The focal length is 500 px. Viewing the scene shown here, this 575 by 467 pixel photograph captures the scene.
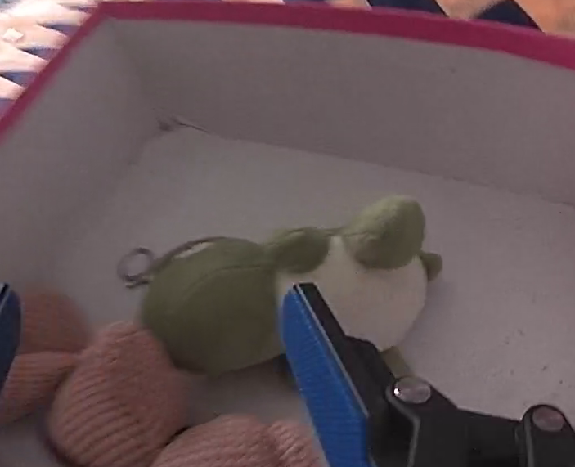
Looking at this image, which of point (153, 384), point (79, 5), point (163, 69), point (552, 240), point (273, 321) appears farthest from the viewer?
point (79, 5)

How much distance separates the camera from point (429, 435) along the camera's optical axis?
0.074 m

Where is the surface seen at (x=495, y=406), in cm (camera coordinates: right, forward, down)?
(9.8, 20.6, 7.8)

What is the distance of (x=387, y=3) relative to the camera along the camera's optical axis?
13.55 inches

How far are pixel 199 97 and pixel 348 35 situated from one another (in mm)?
109

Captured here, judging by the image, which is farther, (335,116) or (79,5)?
(79,5)

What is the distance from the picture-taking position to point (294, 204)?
0.913ft

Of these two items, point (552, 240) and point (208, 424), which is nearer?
point (208, 424)

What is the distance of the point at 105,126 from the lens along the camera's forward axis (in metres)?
0.272

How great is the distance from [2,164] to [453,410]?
0.217m

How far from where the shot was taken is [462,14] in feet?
1.078

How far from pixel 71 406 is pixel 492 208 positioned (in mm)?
223

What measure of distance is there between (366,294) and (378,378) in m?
0.104

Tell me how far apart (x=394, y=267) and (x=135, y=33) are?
0.602 feet

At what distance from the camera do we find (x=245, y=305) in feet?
0.630

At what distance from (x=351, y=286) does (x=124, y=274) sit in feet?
0.445

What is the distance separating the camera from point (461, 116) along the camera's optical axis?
0.225m

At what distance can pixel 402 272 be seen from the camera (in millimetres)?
198

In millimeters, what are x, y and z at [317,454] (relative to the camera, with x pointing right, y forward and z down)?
(13, 151, 70)

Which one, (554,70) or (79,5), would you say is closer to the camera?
(554,70)

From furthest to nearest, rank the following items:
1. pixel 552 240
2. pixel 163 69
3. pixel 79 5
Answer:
pixel 79 5 → pixel 163 69 → pixel 552 240

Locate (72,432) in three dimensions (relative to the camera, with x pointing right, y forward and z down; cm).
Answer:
(-7.8, 17.4, 8.1)

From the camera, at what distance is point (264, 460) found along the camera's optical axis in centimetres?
15.6
